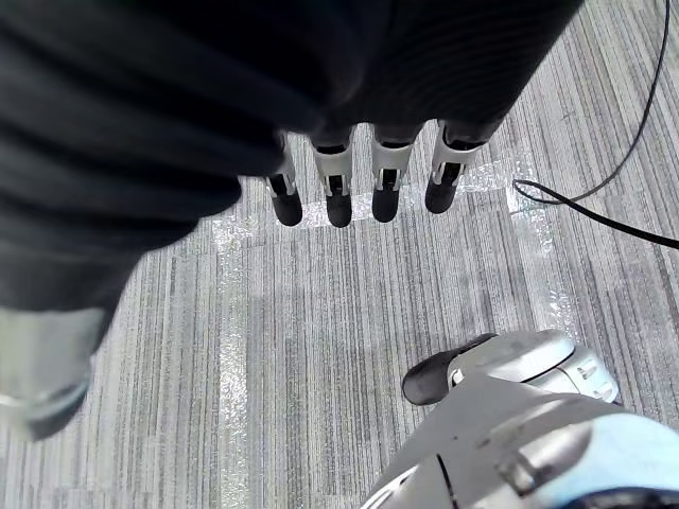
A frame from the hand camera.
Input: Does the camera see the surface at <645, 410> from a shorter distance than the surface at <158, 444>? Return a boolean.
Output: true
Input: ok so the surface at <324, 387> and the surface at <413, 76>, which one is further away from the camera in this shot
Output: surface at <324, 387>
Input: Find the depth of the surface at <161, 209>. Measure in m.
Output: 0.068
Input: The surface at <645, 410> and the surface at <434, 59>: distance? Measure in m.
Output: 0.689
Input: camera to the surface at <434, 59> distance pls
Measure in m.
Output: 0.067
